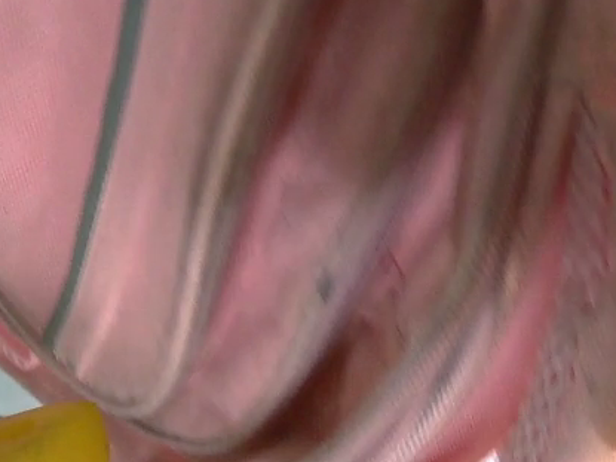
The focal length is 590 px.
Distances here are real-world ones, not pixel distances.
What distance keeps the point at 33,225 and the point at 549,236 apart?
6.62 inches

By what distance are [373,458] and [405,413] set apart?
0.045ft

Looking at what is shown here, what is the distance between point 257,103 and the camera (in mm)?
136

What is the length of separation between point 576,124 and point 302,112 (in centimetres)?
6.3

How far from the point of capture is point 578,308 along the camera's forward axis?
0.320 feet

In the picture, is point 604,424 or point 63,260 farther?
point 63,260

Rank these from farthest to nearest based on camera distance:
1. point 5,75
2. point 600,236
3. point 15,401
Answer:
point 15,401, point 5,75, point 600,236

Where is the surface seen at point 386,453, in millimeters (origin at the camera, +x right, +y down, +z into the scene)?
(17, 47, 125)

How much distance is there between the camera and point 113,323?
0.184m

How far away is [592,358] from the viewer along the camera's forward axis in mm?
95

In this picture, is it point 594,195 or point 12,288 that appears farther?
point 12,288

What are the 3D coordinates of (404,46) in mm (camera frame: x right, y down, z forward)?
(20, -38, 120)

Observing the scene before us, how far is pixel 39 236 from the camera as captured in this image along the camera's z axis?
0.203 m

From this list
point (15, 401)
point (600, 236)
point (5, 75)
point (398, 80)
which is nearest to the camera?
point (600, 236)

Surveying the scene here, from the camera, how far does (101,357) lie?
0.625ft

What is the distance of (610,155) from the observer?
0.094m

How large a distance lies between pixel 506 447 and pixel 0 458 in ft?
0.268

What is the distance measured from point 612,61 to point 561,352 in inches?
2.00

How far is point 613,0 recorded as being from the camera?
0.095 meters

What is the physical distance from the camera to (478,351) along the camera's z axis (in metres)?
0.113

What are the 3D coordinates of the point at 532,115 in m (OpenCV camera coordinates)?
(0.040, -0.021, 0.102)

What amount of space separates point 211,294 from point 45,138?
83 mm

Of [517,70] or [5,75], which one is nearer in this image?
[517,70]
